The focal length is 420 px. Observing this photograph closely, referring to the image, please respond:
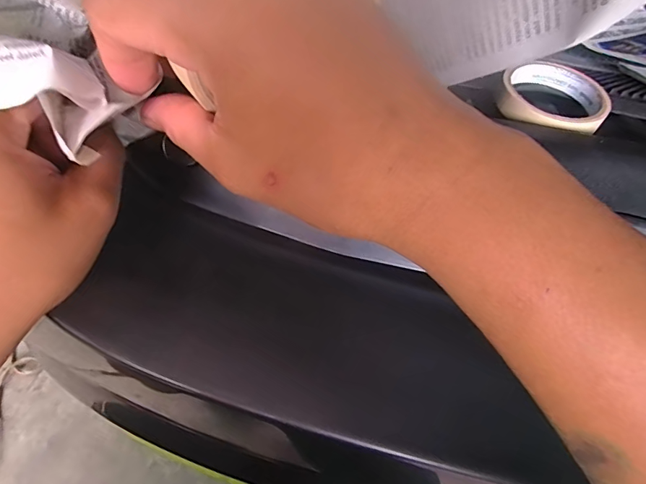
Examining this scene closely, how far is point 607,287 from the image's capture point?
12.0 cm

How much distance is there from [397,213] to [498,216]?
3.0cm

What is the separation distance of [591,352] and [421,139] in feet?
0.258

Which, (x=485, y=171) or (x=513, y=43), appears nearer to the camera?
(x=485, y=171)

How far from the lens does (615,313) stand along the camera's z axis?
0.388 feet

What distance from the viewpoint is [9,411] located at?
91.5 cm

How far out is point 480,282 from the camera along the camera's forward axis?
130 millimetres

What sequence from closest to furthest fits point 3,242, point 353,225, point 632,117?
point 353,225
point 3,242
point 632,117

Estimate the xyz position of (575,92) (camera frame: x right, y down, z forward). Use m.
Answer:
(0.229, -0.136, 0.380)

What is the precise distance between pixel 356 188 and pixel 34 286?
146 millimetres

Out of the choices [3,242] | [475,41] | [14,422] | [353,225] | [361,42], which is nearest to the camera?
[361,42]

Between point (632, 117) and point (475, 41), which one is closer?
point (475, 41)

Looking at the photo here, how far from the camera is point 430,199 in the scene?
5.06 inches

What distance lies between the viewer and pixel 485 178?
128 millimetres

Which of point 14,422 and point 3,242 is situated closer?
point 3,242

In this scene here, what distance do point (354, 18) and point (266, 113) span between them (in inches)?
1.42

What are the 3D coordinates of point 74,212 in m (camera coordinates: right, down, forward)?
(-0.110, -0.013, 0.186)

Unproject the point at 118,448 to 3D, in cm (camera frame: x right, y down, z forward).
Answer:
(-41.8, 42.3, 85.9)

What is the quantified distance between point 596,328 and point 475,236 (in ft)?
0.136

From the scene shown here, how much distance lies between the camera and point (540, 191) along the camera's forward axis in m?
0.129

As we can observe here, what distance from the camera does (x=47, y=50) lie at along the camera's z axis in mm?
146

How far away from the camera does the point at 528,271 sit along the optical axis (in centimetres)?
12.3

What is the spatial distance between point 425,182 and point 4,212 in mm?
158
